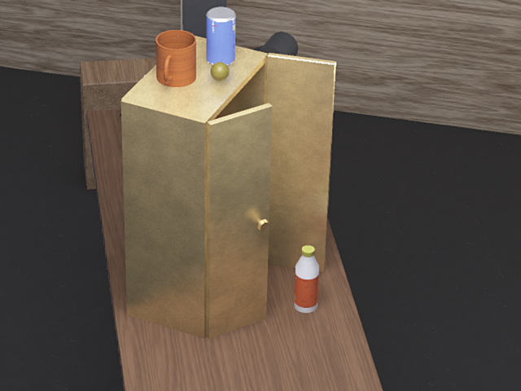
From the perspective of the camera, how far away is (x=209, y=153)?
3846 mm

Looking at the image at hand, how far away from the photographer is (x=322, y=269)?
4.357m

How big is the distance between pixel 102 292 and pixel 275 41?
1728 millimetres

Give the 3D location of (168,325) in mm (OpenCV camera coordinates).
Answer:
(-217, 308, 4169)

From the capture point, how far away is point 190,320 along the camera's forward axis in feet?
13.551

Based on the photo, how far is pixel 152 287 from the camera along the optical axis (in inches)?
162.50

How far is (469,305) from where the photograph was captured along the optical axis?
581.5 centimetres

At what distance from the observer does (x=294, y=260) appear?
436.1cm

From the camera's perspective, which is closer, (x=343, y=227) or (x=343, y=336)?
(x=343, y=336)

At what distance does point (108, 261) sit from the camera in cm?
438.5

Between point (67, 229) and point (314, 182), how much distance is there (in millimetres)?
2070

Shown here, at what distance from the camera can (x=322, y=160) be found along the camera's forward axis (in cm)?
417.9

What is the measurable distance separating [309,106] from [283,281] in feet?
1.583

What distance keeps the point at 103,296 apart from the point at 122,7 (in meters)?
1.417

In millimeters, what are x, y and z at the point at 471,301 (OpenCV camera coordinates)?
(700, 352, 5830)

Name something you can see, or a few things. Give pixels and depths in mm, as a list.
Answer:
- bottle [306, 281]: 4179 mm
- mug [176, 58]: 3883 mm

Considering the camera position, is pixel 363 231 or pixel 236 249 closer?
pixel 236 249

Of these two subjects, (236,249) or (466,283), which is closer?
(236,249)
